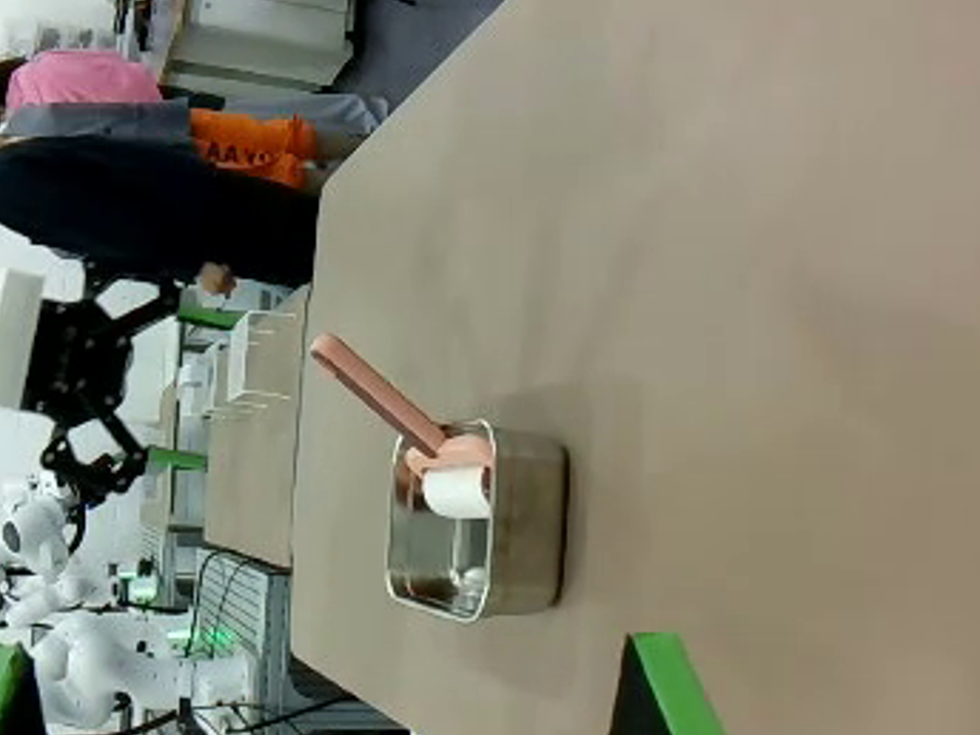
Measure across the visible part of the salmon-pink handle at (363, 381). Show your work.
Physical size ≈ 10.9 cm
Edge pixels: (315, 339), (440, 447)
Size in pixels = √((440 − 315)² + (447 − 339)²) = 165 px
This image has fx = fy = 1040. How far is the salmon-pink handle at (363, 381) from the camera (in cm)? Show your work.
Depth = focal length × physical size / size in pixels = 1040 × 10.9 / 165 = 68.7 cm
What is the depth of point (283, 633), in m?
2.144
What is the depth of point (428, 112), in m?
0.939
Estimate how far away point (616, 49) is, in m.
0.614
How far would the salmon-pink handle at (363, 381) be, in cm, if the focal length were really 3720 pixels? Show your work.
Depth = focal length × physical size / size in pixels = 3720 × 10.9 / 165 = 245.7 cm
